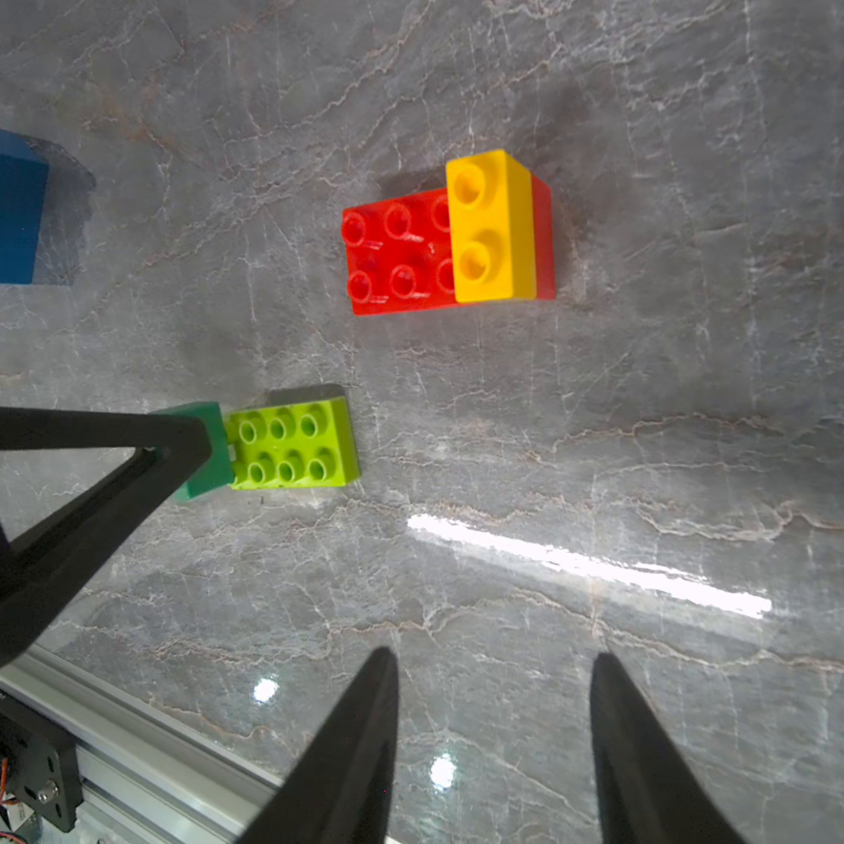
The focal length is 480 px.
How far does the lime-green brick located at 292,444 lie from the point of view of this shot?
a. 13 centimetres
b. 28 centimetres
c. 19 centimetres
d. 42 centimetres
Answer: c
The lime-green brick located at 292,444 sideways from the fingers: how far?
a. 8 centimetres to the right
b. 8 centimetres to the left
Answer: b
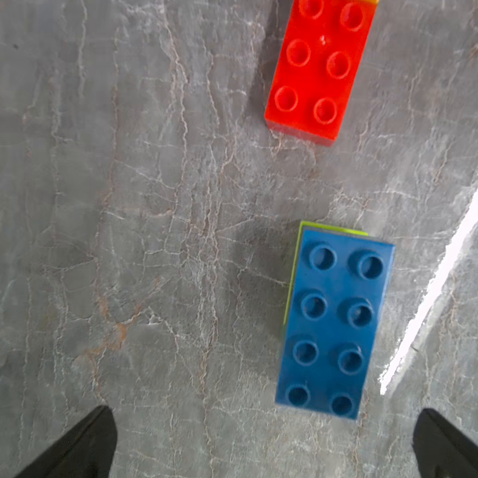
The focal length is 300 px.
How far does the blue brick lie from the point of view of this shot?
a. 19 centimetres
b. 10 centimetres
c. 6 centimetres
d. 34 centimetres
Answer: b
